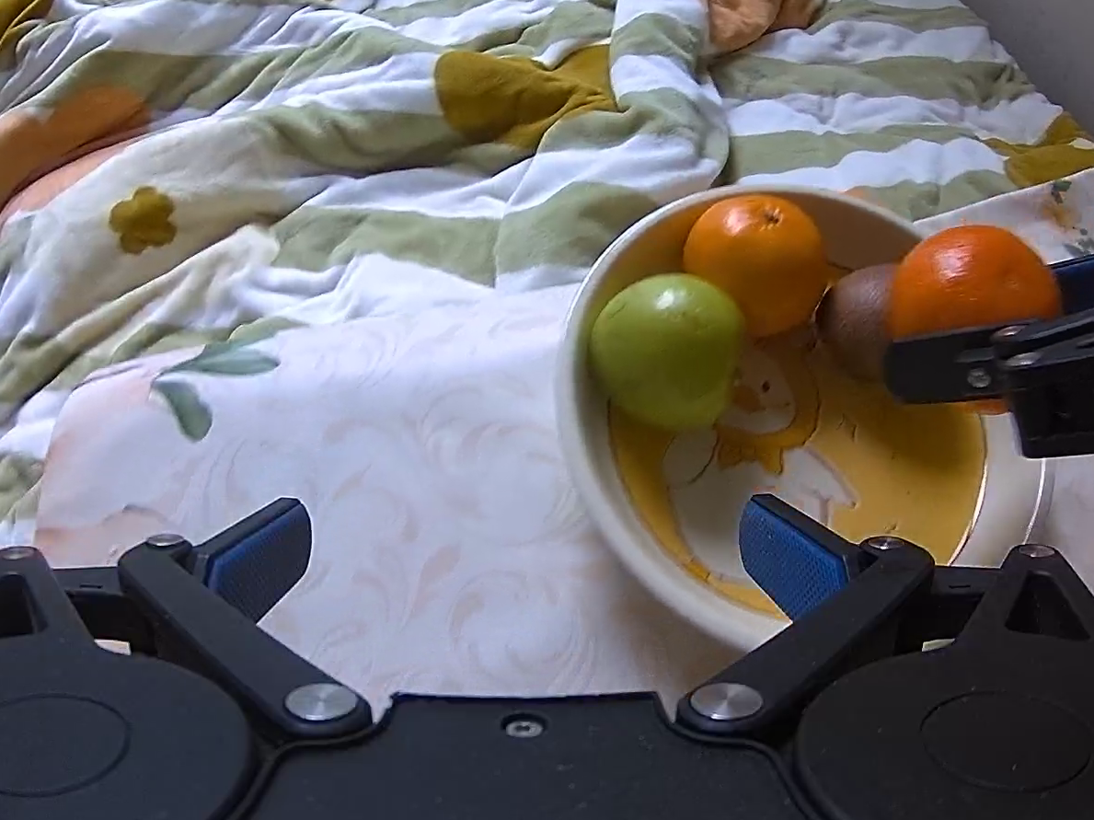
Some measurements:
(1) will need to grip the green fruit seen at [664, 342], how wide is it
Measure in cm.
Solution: 4.9 centimeters
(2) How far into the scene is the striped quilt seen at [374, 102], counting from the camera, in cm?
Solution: 58.5 centimeters
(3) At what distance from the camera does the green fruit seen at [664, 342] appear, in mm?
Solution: 215 millimeters
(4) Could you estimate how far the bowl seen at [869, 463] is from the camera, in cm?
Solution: 23.3 centimeters
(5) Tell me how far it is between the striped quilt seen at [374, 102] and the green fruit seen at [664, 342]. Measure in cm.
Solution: 46.8 centimeters
